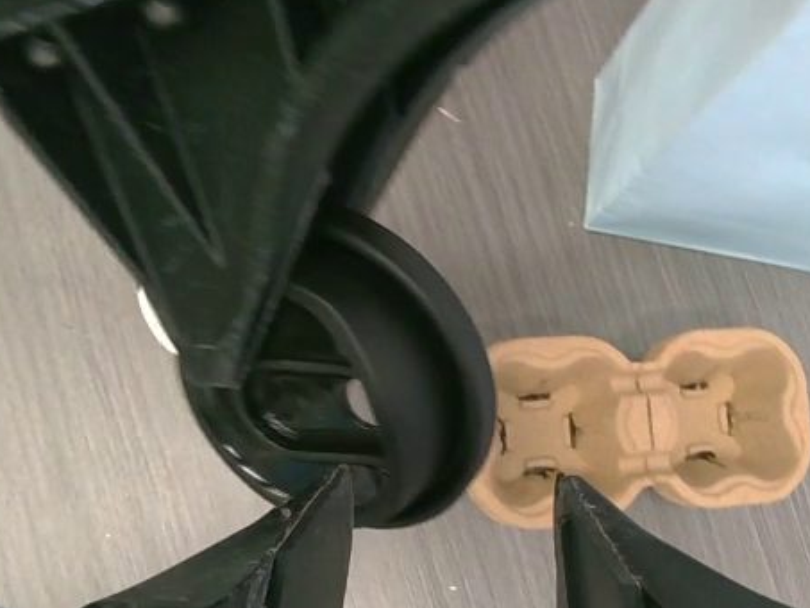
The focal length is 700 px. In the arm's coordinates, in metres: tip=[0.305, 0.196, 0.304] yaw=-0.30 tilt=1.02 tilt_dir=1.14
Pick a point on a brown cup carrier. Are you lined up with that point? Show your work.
Brown cup carrier: at (701, 421)
Spot straight below the gripper: (433, 492)
Gap right in the picture ≈ 0.218 m
Gap up in the picture ≈ 0.050 m
Picture right, in the arm's axes = (cos(yaw), sin(yaw)) = (cos(-0.30), sin(-0.30)) = (0.955, -0.296)
Picture up, in the arm's axes = (-sin(yaw), cos(yaw)) = (0.296, 0.955)
Move = gap right × picture right + gap up × picture up = 0.218 × (0.955, -0.296) + 0.050 × (0.296, 0.955) = (0.223, -0.017) m
Goal = tip + move = (0.305, 0.196) + (0.223, -0.017) = (0.528, 0.179) m
Distance to move = √(0.223² + (-0.017)²) = 0.224 m
Lined up (within 0.02 m)? 0.224 ≥ 0.02, so no
